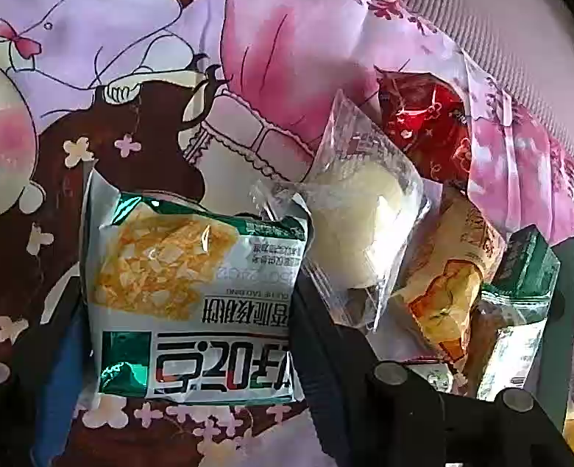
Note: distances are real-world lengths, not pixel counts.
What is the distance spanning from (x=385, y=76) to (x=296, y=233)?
0.165 metres

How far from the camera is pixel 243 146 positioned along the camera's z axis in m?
0.210

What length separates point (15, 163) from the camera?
15.1 centimetres

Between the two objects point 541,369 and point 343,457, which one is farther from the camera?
point 541,369

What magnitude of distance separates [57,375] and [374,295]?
13.8 cm

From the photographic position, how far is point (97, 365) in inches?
3.80

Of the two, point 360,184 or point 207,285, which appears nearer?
point 207,285

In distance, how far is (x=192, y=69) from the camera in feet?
0.671

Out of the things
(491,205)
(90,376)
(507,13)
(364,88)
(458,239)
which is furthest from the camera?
(507,13)

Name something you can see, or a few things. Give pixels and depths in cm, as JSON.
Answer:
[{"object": "green-and-white walnut-cake packet", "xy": [188, 292], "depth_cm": 10.4}]

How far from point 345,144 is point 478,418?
14.3 centimetres

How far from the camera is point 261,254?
0.112 metres

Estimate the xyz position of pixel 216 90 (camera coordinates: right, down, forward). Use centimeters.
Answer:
(-3.3, -6.9, 20.9)

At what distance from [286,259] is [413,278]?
0.120 meters

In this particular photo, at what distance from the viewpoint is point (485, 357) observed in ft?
0.693

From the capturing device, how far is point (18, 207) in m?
0.149

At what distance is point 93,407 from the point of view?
14.4cm

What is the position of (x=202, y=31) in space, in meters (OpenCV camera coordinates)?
(-0.041, -0.103, 0.213)
